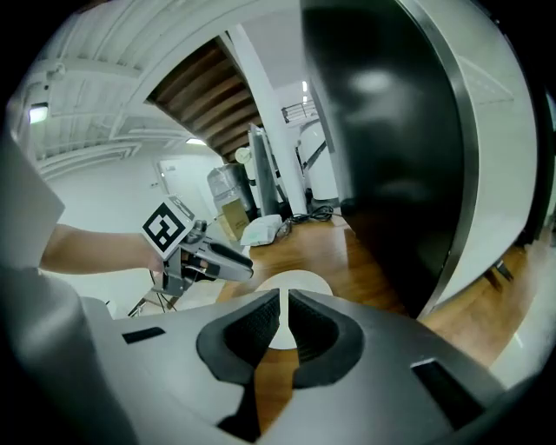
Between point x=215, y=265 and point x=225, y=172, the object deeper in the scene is point x=225, y=172.
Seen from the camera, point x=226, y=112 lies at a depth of 2.22m.
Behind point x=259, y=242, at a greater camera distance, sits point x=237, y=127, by 2.17m.
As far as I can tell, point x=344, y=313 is 0.06m from the camera.
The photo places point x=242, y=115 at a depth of 2.34m.
